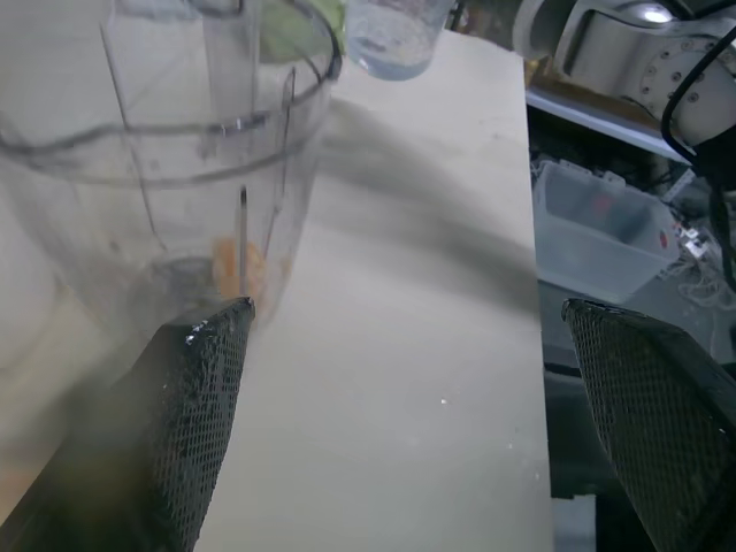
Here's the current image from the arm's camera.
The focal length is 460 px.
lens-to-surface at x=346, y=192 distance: 0.382 m
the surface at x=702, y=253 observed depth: 1.511 m
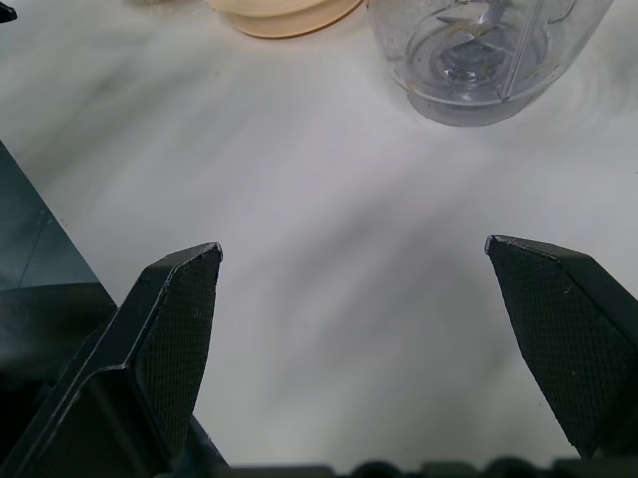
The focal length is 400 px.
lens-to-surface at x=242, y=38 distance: 0.295 m
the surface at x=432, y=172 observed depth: 0.201 m
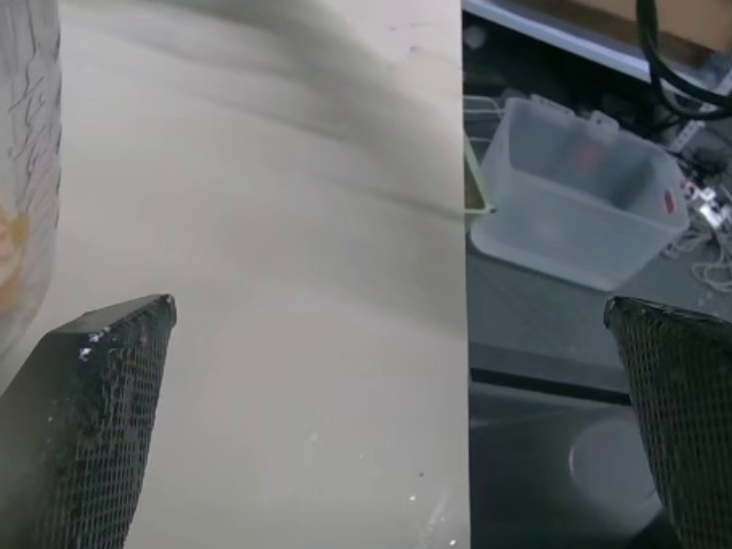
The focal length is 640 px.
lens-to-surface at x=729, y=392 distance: 0.073 m
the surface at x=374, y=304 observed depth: 0.310 m
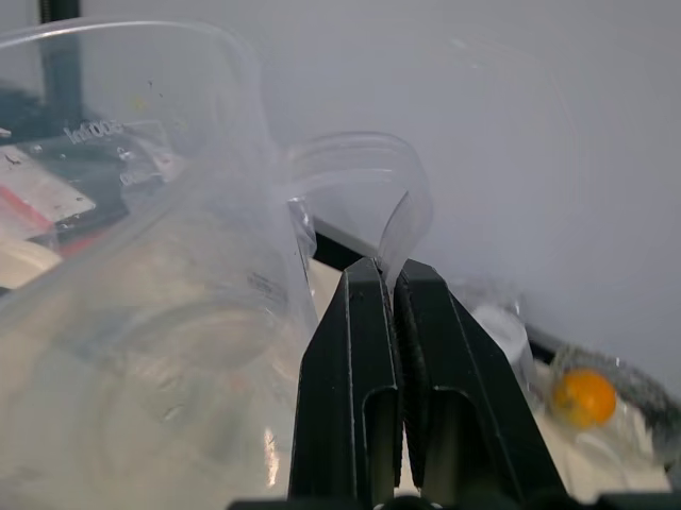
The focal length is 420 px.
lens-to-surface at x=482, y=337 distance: 0.068 m
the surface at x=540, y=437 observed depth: 0.062 m
